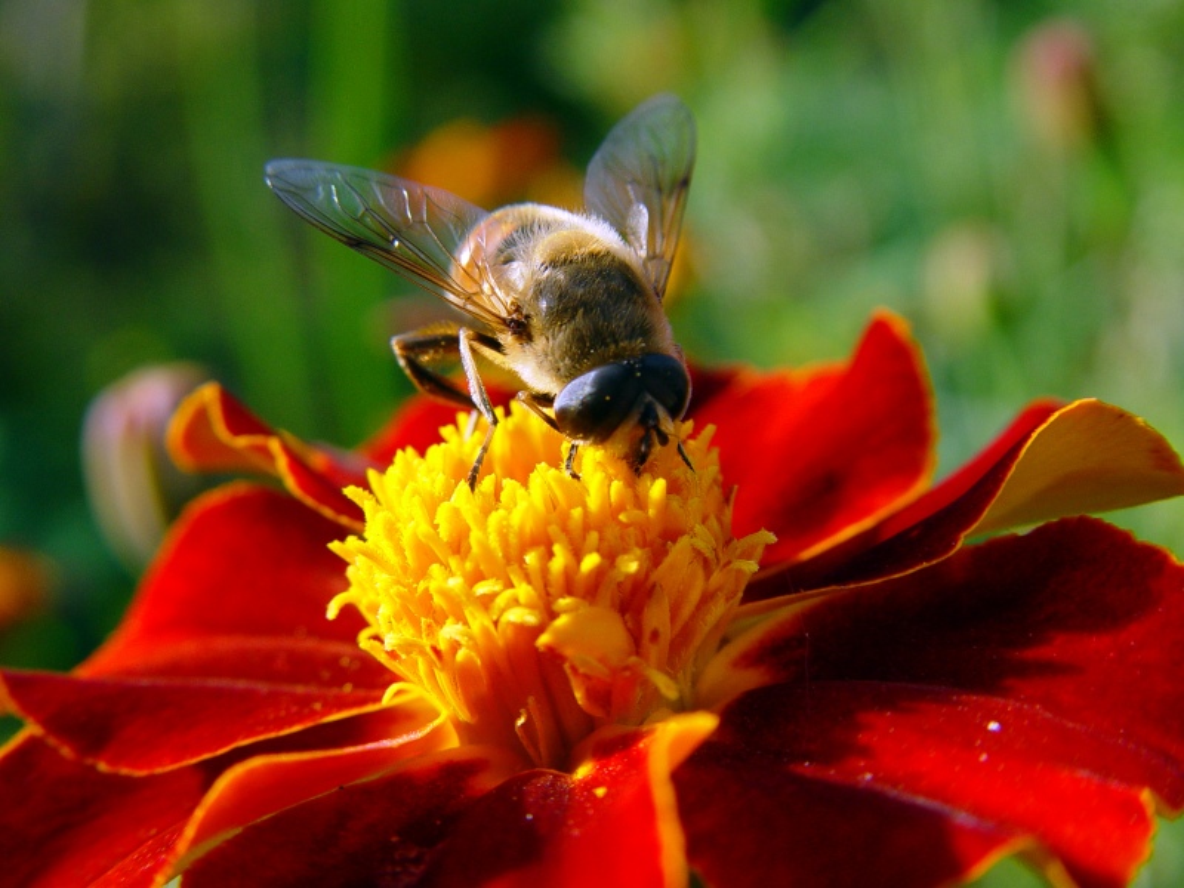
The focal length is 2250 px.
- the depth at the yellow flower center?
- About 79 mm
- How wide do my fingers need to spread to hold the yellow flower center?
- About 14 mm
